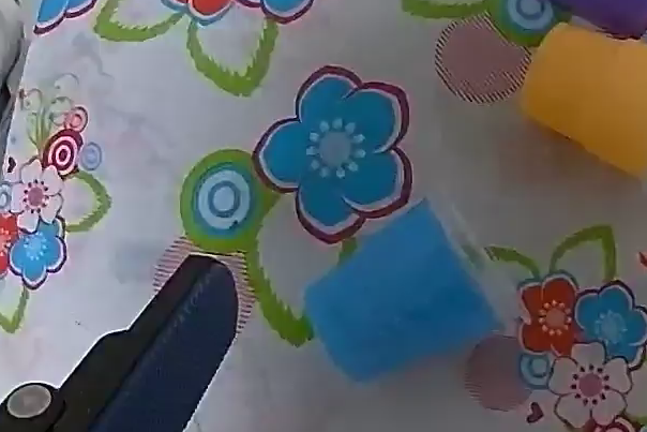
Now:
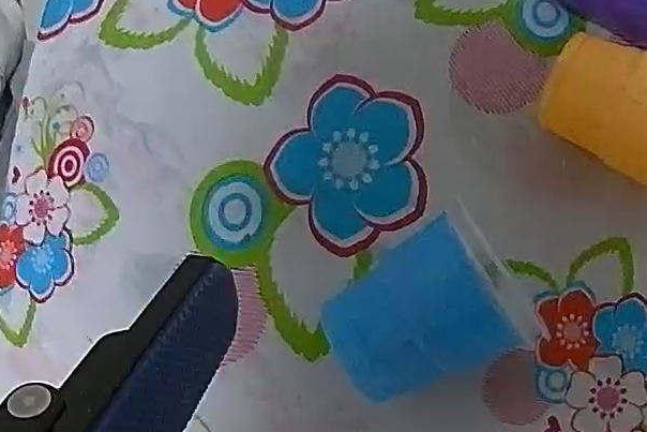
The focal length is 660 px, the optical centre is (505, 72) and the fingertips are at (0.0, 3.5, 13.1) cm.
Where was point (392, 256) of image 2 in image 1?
[375, 242]
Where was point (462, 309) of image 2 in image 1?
[443, 293]
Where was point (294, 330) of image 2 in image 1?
[280, 316]
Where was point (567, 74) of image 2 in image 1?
[549, 64]
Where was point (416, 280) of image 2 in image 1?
[398, 265]
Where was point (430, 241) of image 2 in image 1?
[412, 227]
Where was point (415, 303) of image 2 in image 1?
[397, 287]
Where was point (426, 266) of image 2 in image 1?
[409, 251]
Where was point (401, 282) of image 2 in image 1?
[383, 267]
